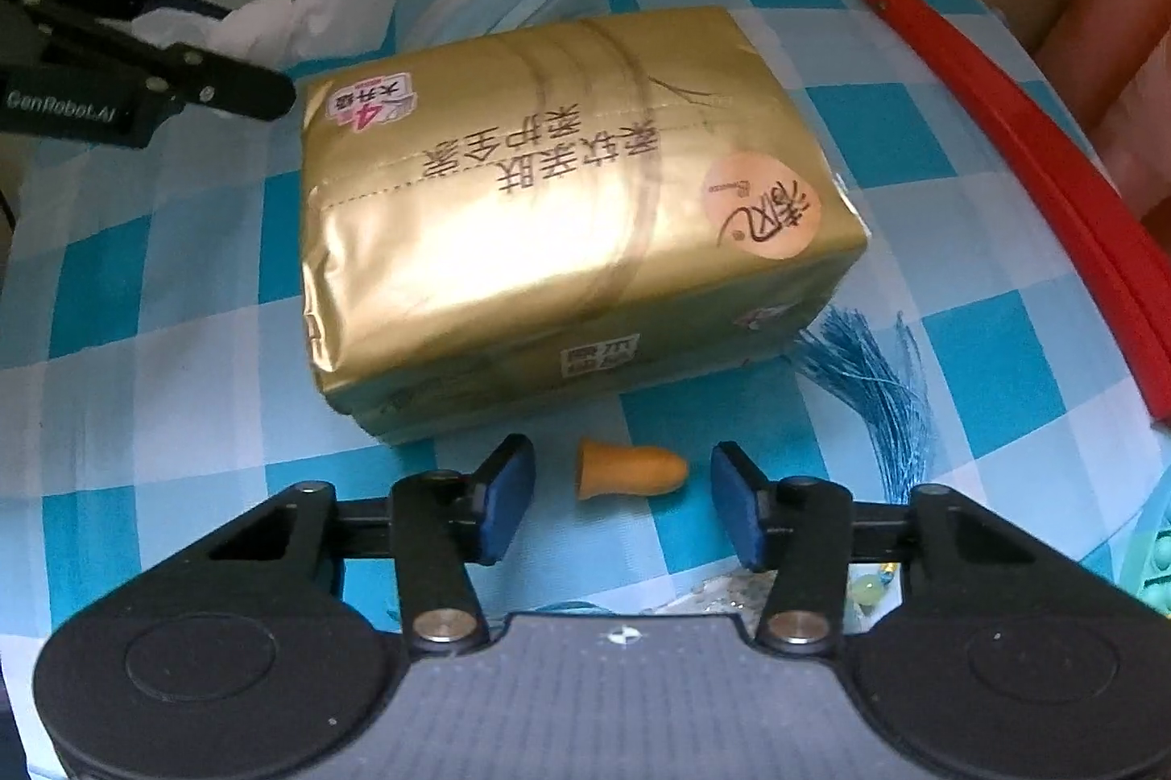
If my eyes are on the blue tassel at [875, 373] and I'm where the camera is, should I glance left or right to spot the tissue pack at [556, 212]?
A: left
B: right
A
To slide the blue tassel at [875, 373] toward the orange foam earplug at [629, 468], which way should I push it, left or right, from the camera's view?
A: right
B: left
B
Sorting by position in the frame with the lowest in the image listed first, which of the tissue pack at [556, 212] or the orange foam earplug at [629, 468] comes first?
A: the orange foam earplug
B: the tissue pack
A
